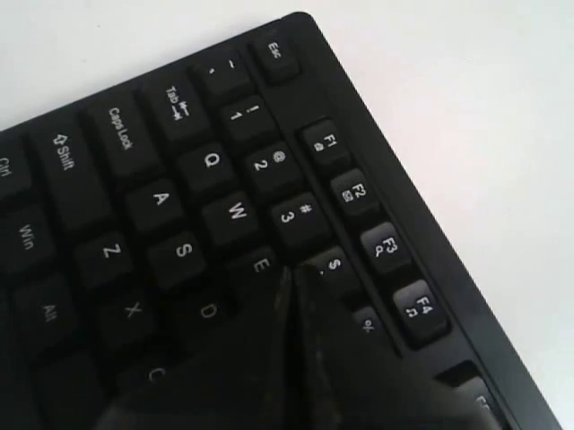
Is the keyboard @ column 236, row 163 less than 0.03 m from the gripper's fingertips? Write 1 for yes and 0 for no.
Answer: 0
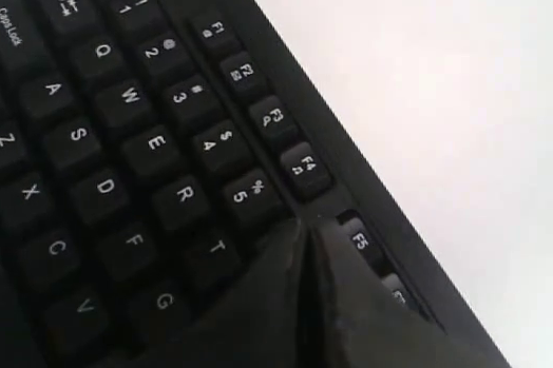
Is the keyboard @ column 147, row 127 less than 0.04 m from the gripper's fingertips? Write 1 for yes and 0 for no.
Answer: 0
